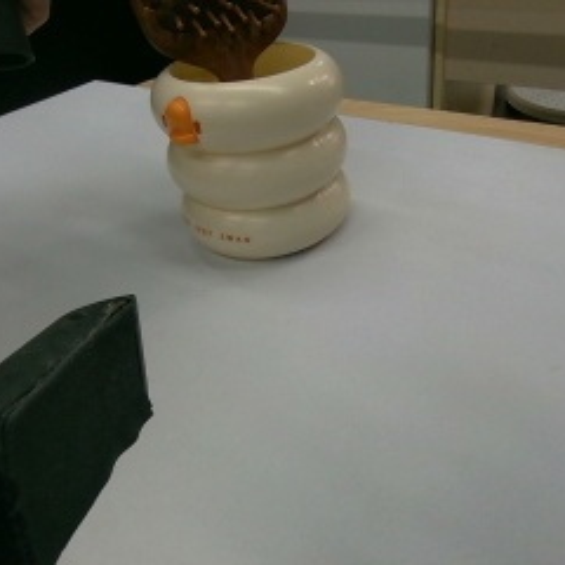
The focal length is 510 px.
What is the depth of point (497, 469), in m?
0.182
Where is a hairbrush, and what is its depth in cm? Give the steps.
Pixel: (215, 34)
Edges: (149, 41), (271, 41)
Size in pixels = 271 - 149 = 122 px
Physical size ≈ 6.3 cm
Distance from the camera = focal length * physical size / size in pixels = 510 * 6.3 / 122 = 26.3 cm
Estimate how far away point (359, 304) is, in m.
0.259
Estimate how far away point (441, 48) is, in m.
1.412
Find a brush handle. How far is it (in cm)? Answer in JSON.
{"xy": [3, 24], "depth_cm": 22.2}
